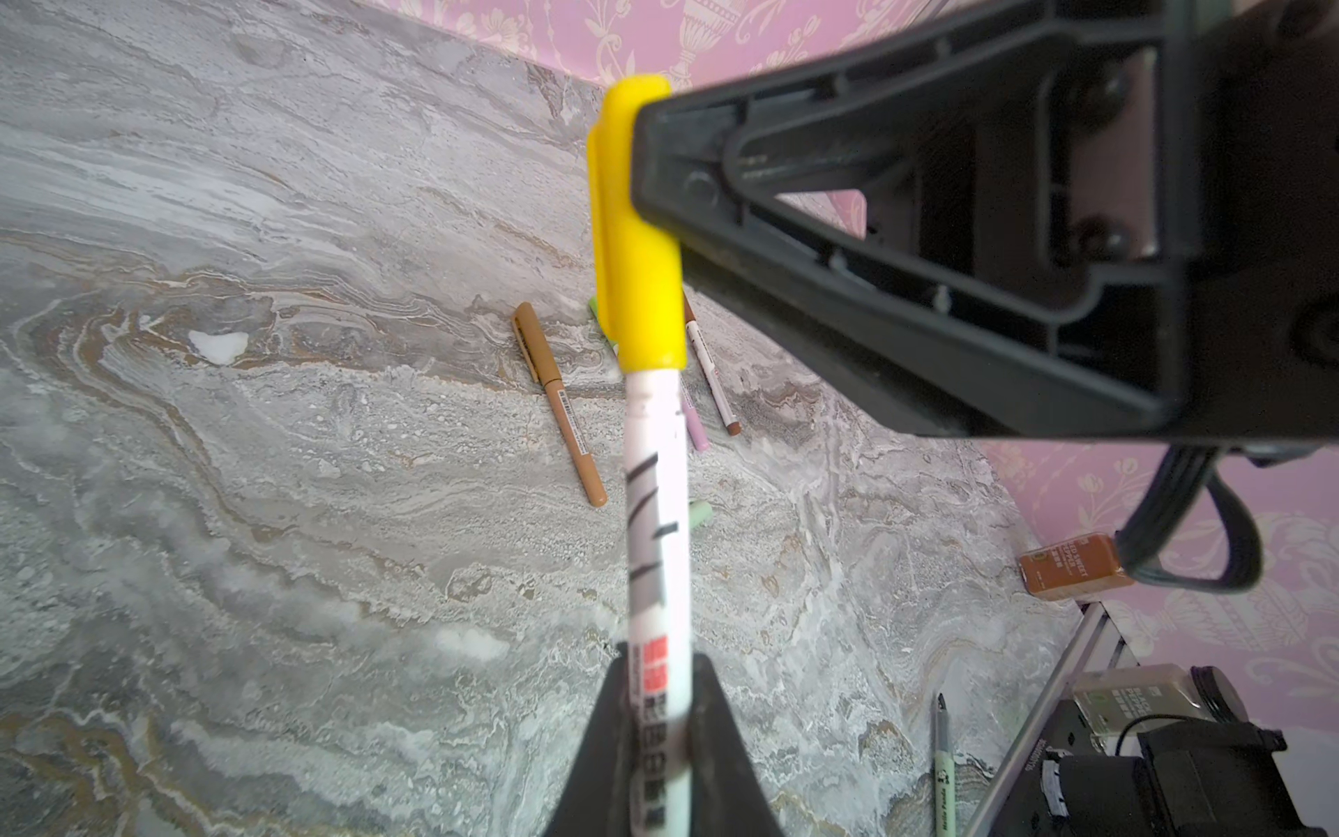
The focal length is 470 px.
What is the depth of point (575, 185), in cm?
42.4
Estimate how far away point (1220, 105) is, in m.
0.066
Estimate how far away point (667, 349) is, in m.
0.072
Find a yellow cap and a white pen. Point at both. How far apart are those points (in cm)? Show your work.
Yellow cap: pixel (637, 290), depth ≈ 7.1 cm
White pen: pixel (656, 508), depth ≈ 7.1 cm
Difference across the image ≈ 3.1 cm
Depth difference = 7.1 − 7.1 = 0.0 cm
Total distance = √(difference across the image² + depth difference²) = √(3.1² + 0.0²) = 3.1 cm
